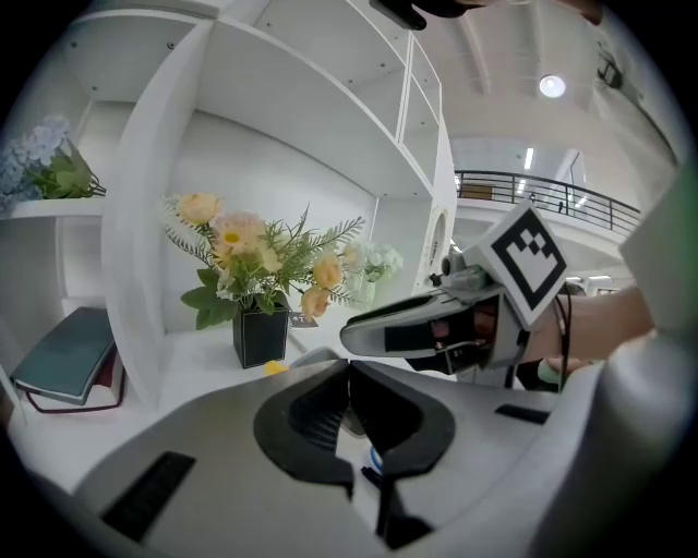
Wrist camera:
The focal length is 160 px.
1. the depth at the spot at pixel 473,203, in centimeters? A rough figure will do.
around 314 cm
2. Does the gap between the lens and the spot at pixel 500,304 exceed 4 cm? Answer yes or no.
yes
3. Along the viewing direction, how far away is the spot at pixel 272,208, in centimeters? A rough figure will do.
around 39 cm
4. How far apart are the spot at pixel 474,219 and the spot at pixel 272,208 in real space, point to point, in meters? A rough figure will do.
around 4.41 m
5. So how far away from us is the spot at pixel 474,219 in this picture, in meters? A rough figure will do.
around 3.20 m
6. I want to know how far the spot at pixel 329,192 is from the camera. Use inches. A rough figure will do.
around 20 in
